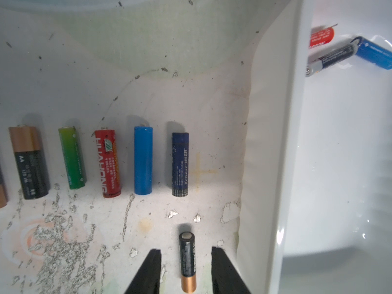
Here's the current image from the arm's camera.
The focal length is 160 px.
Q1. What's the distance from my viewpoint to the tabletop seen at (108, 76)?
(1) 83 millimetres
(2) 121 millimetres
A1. (2)

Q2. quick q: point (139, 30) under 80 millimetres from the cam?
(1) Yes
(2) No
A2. (2)

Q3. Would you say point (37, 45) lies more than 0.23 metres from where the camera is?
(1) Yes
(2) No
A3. (2)

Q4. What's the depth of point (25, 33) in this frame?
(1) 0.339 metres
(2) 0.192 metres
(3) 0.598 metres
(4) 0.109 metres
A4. (4)

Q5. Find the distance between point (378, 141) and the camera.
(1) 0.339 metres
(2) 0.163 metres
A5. (2)

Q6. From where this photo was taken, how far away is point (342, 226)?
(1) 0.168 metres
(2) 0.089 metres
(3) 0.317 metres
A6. (1)

